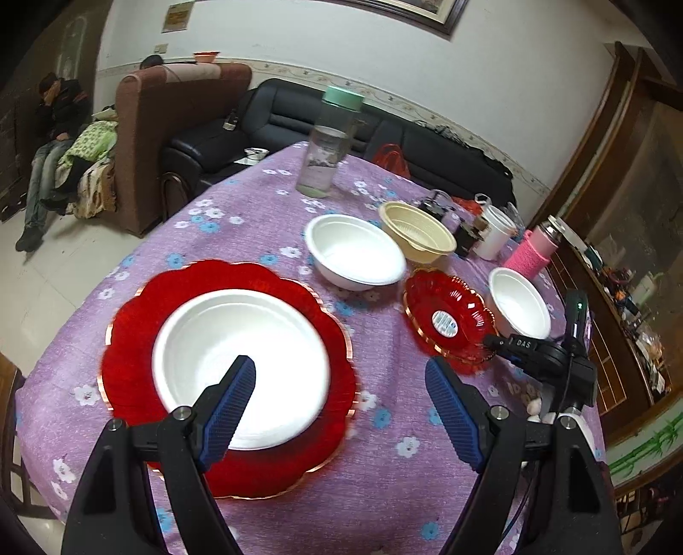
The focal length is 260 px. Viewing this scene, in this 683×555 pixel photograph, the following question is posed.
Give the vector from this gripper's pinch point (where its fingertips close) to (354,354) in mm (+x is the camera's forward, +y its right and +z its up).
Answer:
(138, 14, -36)

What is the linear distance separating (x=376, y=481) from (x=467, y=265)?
1.448 ft

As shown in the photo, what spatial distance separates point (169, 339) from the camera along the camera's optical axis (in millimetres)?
164

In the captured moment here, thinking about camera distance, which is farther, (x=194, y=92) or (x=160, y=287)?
(x=194, y=92)

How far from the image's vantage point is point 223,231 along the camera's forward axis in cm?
32.2

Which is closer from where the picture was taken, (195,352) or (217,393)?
(217,393)

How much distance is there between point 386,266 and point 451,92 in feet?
5.435

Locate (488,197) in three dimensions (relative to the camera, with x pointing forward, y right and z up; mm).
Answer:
(1319, 878, 532)

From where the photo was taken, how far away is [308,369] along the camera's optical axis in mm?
196

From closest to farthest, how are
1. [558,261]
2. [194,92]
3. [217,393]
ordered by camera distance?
[217,393] → [194,92] → [558,261]

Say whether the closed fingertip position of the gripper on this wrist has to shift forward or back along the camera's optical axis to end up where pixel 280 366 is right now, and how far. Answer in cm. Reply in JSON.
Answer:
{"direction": "forward", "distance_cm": 7.6}

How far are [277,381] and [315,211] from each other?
0.311m

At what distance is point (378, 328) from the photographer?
0.304 m

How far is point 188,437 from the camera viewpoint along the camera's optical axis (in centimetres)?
6.2

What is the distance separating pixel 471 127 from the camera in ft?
4.484

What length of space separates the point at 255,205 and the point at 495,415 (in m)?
0.400

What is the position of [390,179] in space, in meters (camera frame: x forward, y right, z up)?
(0.656, 0.132, 0.290)

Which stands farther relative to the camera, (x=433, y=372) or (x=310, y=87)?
(x=310, y=87)

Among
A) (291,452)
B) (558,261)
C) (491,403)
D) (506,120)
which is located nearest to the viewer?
(291,452)

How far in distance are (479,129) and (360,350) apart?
71.52 inches

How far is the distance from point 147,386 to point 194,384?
0.147 ft

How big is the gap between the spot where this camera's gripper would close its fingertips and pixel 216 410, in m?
0.071

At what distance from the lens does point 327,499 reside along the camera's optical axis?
0.157m

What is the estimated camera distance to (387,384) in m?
0.252

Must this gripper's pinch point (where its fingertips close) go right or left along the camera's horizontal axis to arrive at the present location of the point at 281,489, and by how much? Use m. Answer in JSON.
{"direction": "left", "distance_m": 0.037}

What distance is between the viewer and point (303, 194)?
0.464m

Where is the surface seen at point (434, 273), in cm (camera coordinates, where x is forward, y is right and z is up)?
(37.9, 14.1, 2.2)
